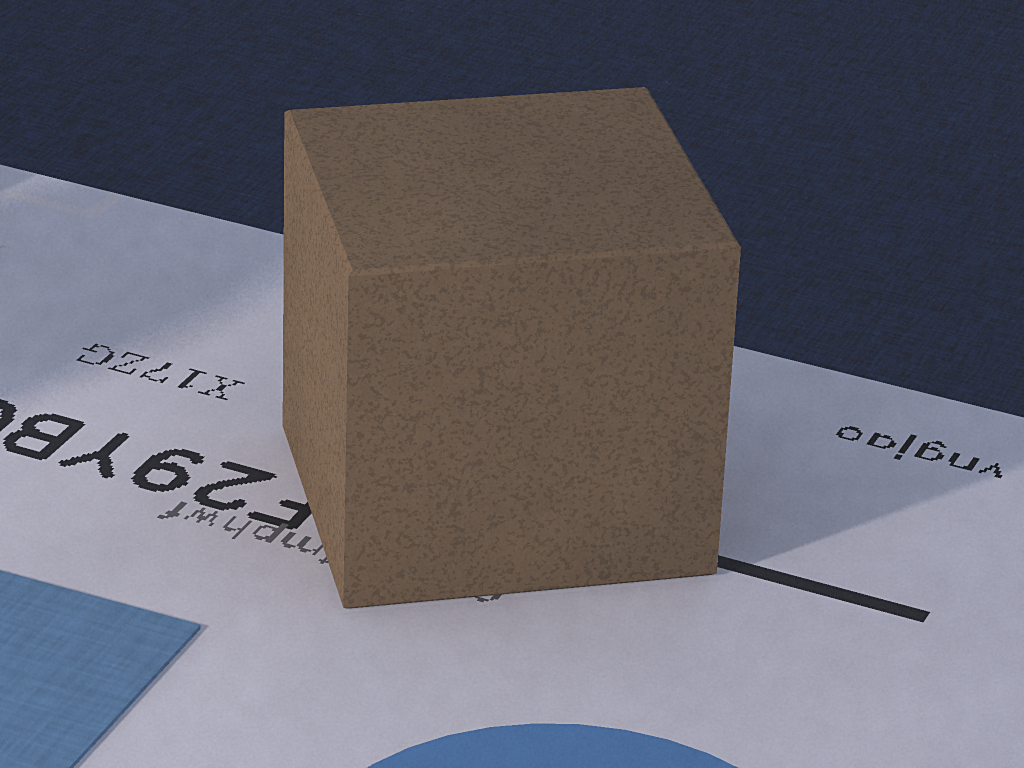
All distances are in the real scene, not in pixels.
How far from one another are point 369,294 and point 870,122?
2143 mm

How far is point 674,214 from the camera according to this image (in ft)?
2.165

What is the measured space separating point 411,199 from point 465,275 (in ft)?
0.084

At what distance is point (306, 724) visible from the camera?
0.640m

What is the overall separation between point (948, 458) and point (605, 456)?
0.089 metres

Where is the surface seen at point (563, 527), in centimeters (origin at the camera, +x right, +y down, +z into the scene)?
(0.9, 2.6, 67.2)

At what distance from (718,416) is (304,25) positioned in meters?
2.228

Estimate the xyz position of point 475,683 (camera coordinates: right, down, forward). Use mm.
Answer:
(-6, 52, 653)

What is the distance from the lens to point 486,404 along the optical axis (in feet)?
2.152

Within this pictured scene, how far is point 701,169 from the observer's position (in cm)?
267.8

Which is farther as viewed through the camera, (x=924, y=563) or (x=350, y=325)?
(x=924, y=563)

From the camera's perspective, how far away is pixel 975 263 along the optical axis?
2.567 meters

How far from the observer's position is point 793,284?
8.306 ft

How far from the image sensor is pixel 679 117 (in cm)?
275.2

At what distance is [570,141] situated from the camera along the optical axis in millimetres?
684

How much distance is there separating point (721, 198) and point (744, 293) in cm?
14.1

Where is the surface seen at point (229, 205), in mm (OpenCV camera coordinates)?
(-196, -124, 2604)

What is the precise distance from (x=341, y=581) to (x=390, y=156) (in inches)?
3.03

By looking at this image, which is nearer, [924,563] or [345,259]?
[345,259]

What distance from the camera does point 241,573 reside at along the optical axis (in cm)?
68.1
